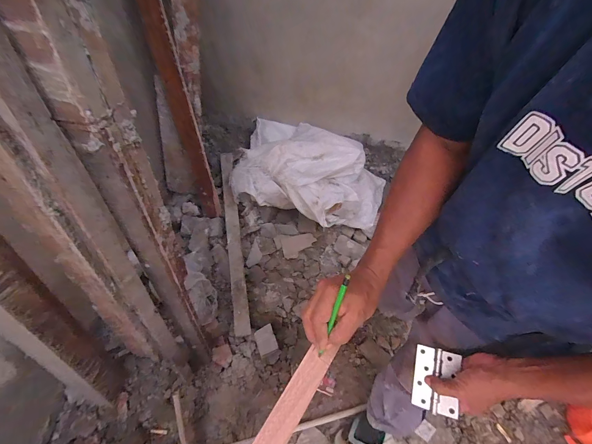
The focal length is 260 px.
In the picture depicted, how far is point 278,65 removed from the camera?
115.2cm

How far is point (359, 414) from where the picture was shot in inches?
37.69

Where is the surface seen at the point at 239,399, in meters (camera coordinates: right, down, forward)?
(-0.216, 0.677, 0.995)

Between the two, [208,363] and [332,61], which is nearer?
[208,363]

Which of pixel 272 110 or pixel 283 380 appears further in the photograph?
pixel 272 110

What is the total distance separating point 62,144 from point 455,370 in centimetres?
72.2

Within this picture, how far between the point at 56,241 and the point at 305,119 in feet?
3.674

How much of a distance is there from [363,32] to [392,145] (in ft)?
1.924

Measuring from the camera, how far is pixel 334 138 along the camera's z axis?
1315mm

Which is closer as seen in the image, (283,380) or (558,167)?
(558,167)

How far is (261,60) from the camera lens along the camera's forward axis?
43.44 inches

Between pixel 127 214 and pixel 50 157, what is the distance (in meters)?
0.146

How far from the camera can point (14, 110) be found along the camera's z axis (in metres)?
0.326

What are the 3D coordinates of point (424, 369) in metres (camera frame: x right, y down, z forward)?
(0.234, 0.268, 0.474)

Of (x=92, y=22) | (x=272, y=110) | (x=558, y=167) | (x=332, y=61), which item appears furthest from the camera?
(x=272, y=110)

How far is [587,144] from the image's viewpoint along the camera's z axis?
18.3 cm

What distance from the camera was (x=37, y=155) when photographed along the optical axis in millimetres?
366

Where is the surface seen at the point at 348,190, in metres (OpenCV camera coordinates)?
(0.265, -0.159, 1.329)

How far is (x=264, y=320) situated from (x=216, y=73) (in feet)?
3.489

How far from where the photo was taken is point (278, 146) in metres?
1.214

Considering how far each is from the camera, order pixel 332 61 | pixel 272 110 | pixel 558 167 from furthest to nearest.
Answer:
pixel 272 110
pixel 332 61
pixel 558 167

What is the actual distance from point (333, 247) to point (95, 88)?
1.096m

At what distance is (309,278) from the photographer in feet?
4.064
